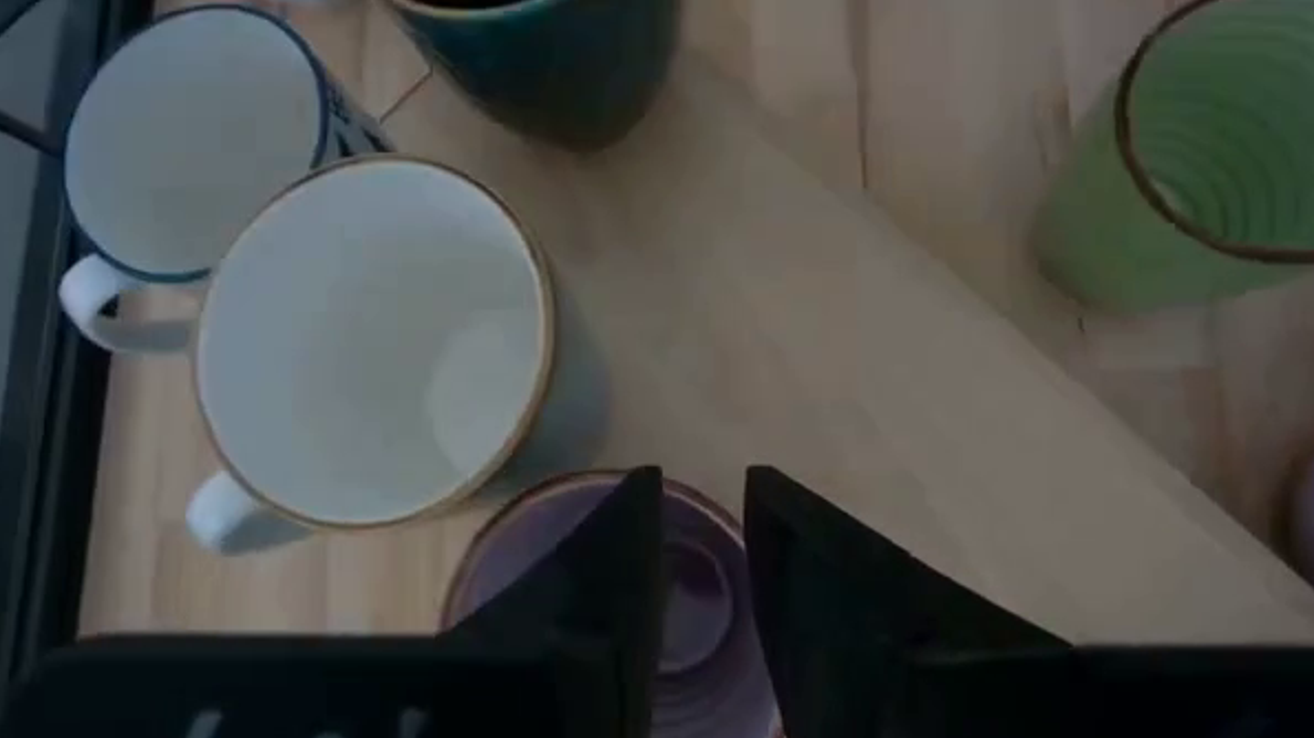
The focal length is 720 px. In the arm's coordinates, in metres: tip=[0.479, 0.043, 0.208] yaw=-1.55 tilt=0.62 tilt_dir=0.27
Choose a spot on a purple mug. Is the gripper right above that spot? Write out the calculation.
Purple mug: at (716, 728)
Going straight down, the gripper lands at: (756, 539)
Gap right in the picture: about -0.008 m
Gap up in the picture: about -0.049 m
Picture right, in the arm's axes = (cos(yaw), sin(yaw)) = (cos(-1.55), sin(-1.55)) = (0.021, -1.000)
Picture up, in the arm's axes = (-sin(yaw), cos(yaw)) = (1.000, 0.021)
Move = gap right * picture right + gap up * picture up = -0.008 * (0.021, -1.000) + (-0.049) * (1.000, 0.021) = (-0.049, 0.007) m
Goal = tip + move = (0.479, 0.043) + (-0.049, 0.007) = (0.430, 0.050) m
Length of the move = sqrt((-0.049)^2 + 0.007^2) = 0.049 m
Lined up (within 0.02 m)? 0.049 >= 0.02, so no
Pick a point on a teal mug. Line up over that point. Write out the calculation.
Teal mug: at (553, 45)
Going straight down, the gripper lands at: (756, 539)
Gap right in the picture: about -0.049 m
Gap up in the picture: about 0.138 m
Picture right, in the arm's axes = (cos(yaw), sin(yaw)) = (cos(-1.55), sin(-1.55)) = (0.021, -1.000)
Picture up, in the arm's axes = (-sin(yaw), cos(yaw)) = (1.000, 0.021)
Move = gap right * picture right + gap up * picture up = -0.049 * (0.021, -1.000) + 0.138 * (1.000, 0.021) = (0.137, 0.052) m
Goal = tip + move = (0.479, 0.043) + (0.137, 0.052) = (0.616, 0.095) m
Length of the move = sqrt(0.137^2 + 0.052^2) = 0.147 m
Lined up before the move (within 0.02 m)? 0.147 >= 0.02, so no
